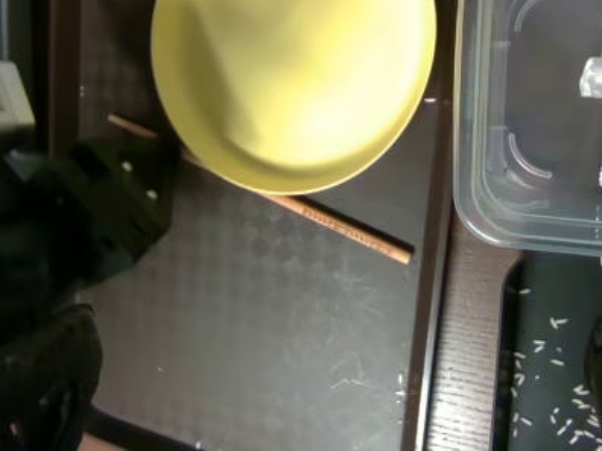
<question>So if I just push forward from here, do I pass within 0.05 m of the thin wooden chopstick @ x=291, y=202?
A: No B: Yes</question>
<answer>A</answer>
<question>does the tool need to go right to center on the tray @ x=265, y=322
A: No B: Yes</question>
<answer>A</answer>
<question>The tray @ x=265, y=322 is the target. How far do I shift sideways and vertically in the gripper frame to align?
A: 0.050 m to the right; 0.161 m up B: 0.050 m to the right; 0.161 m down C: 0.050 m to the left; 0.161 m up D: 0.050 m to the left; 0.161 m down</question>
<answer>D</answer>
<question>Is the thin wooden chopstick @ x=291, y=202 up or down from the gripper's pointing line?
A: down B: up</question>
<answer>A</answer>
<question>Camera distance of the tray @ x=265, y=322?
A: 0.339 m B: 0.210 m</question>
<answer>A</answer>
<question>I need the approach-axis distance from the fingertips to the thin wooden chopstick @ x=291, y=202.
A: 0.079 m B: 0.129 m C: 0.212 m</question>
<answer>C</answer>
